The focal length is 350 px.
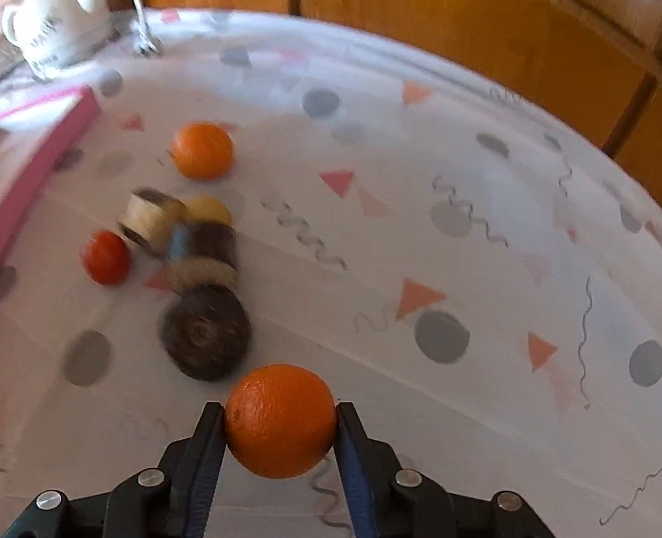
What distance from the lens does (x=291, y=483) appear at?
0.424 feet

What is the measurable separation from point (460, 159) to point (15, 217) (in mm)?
329

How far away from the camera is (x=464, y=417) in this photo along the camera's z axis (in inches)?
6.00

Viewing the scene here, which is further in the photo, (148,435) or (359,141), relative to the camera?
(359,141)

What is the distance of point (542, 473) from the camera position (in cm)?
13.9

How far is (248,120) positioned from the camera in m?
0.255

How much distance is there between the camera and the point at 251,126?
25.1cm

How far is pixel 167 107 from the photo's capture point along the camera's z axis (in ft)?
0.857

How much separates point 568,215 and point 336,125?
7.54 inches

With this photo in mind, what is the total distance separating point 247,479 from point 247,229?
0.135 metres

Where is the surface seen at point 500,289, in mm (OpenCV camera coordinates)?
(104, 9, 196)

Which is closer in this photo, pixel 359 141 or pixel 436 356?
pixel 436 356

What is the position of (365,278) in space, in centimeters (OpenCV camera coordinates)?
(1.9, 0.5, 18.9)

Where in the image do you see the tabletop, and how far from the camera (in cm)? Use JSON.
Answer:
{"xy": [400, 109], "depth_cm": 25.4}

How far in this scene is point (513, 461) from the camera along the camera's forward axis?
0.465ft

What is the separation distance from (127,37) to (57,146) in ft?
1.051

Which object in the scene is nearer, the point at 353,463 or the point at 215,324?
the point at 353,463

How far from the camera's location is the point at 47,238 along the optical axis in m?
0.180
